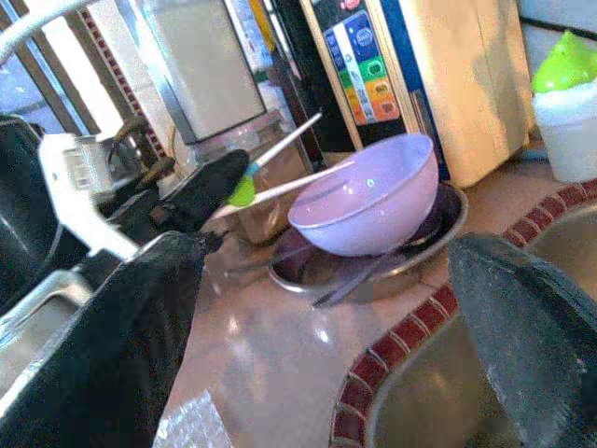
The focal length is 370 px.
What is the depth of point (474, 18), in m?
0.32
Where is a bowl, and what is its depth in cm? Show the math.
Location: (361, 210)
Opposite edges: (313, 244), (436, 158)
Span in pixels = √((436 − 313)² + (244 − 158)²) = 150 px
Real span ≈ 12.3 cm
Depth = focal length × real span / span in pixels = 370 × 12.3 / 150 = 30.3 cm
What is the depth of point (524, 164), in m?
0.37
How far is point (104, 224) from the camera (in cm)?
21.3
